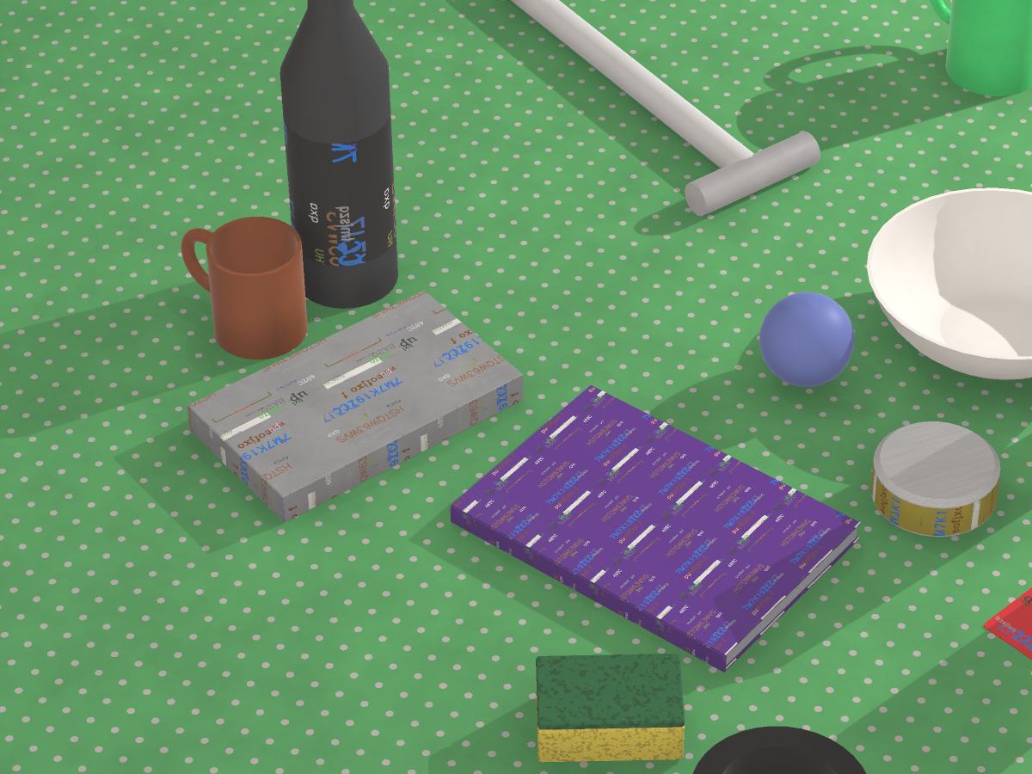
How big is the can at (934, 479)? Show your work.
Actual size ≈ 8.4 cm
Edge pixels: (872, 479), (998, 479)
Apparent size = 998 − 872 = 126 px
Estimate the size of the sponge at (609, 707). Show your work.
Actual size ≈ 9.0 cm
Edge pixels: (537, 709), (683, 706)
Apparent size = √((683 − 537)² + (709 − 706)²) = 146 px
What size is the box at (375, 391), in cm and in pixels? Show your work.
Actual size ≈ 20.7 cm
Edge pixels: (228, 467), (480, 338)
Apparent size = √((480 − 228)² + (467 − 338)²) = 283 px
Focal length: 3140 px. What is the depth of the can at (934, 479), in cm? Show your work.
Distance = focal length × actual size / apparent size = 3140 × 8.4 / 126 = 209.3 cm
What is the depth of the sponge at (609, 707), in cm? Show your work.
Distance = focal length × actual size / apparent size = 3140 × 9.0 / 146 = 193.6 cm
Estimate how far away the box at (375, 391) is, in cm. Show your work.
Distance = focal length × actual size / apparent size = 3140 × 20.7 / 283 = 229.7 cm
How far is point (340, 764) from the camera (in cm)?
195.8
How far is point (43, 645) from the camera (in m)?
2.038
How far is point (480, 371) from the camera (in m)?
2.199
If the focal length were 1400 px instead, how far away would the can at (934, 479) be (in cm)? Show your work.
Distance = focal length × actual size / apparent size = 1400 × 8.4 / 126 = 93.3 cm
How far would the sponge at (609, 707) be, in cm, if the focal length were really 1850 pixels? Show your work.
Distance = focal length × actual size / apparent size = 1850 × 9.0 / 146 = 114.0 cm
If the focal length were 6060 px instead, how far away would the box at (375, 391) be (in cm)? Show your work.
Distance = focal length × actual size / apparent size = 6060 × 20.7 / 283 = 443.3 cm
